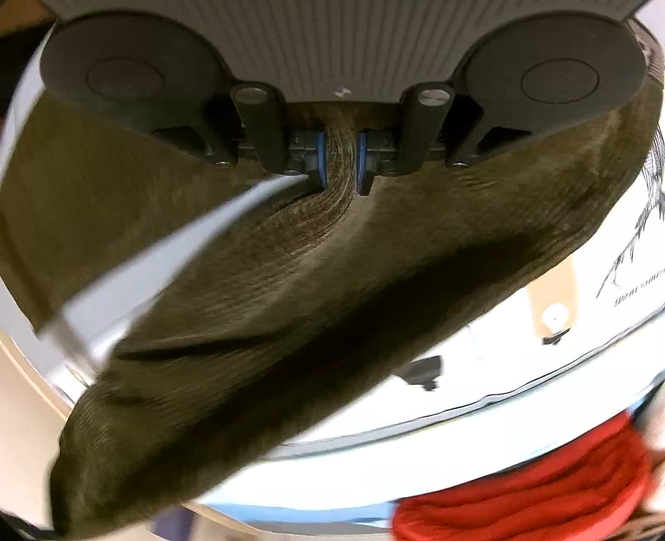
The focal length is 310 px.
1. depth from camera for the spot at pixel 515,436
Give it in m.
About 0.391 meters.
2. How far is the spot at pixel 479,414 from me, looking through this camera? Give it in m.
About 0.358 meters.
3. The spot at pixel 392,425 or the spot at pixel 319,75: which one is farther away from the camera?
The spot at pixel 392,425.
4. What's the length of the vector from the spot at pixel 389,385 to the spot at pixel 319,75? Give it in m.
About 0.343 meters.
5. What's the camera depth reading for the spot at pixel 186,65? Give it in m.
About 0.046 meters.
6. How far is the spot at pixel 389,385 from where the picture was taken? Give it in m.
About 0.339 meters.
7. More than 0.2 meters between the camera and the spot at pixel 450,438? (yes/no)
Yes.
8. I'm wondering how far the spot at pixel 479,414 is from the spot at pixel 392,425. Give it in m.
About 0.122 meters.
